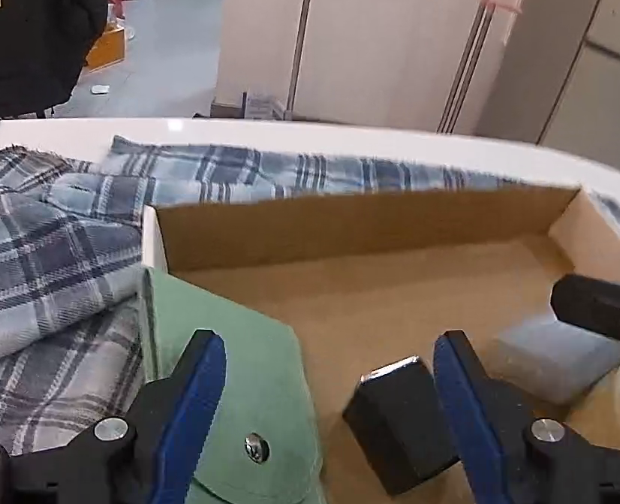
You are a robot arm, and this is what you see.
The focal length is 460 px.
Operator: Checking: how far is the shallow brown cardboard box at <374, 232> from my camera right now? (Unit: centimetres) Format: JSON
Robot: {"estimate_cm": 21.8}
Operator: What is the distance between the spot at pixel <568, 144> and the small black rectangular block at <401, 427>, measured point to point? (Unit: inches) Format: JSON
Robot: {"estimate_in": 45.7}
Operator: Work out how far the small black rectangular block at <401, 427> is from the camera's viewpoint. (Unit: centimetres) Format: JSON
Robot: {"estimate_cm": 14.1}
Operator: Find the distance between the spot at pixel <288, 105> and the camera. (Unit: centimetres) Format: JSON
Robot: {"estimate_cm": 152.5}
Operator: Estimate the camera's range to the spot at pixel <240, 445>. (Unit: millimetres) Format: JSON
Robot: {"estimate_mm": 127}
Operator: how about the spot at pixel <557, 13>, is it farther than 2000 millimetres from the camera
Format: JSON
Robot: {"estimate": false}
